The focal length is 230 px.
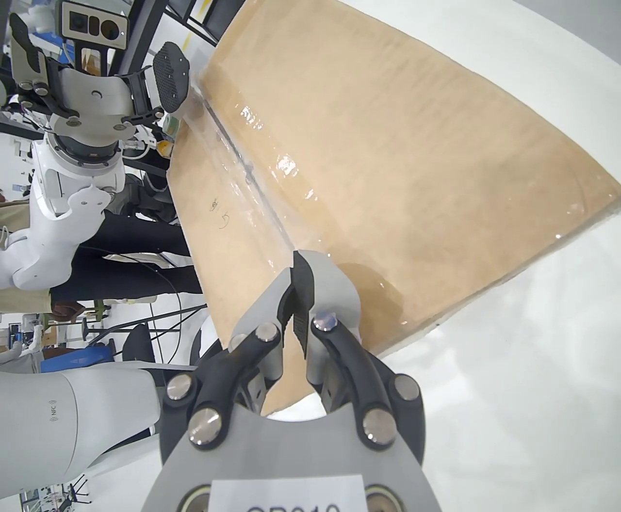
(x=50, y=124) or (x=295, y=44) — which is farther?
(x=50, y=124)

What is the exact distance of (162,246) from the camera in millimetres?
1109

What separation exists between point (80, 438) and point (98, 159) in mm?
499

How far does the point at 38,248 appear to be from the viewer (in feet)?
1.194

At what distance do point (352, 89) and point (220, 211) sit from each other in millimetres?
145

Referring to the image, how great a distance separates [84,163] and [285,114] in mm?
249

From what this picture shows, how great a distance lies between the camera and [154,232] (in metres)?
1.066

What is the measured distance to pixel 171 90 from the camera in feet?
0.633

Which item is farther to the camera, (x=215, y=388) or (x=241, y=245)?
(x=241, y=245)

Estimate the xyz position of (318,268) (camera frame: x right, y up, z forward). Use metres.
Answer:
(0.009, -0.004, 0.099)

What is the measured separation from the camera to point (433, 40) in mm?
242

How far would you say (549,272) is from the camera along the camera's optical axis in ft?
0.587

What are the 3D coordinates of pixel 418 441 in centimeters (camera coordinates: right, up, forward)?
(3.3, -4.8, 6.0)

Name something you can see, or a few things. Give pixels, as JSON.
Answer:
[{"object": "glossy tape", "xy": [252, 175]}, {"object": "box", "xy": [388, 170]}]

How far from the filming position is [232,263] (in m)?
0.181

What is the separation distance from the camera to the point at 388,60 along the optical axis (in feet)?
0.374

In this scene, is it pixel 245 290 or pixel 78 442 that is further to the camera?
pixel 78 442

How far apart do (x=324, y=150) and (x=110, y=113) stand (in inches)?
8.06
